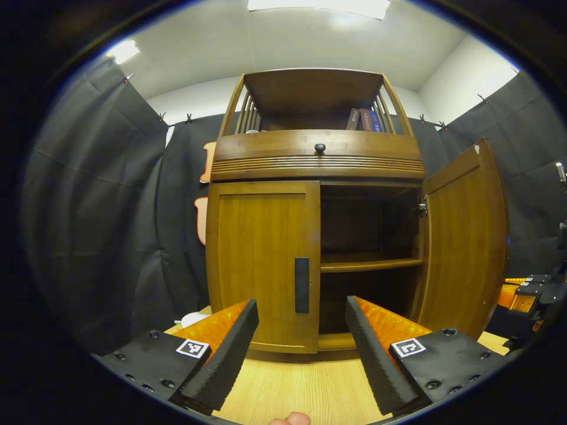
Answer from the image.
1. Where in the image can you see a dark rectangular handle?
<302, 285>
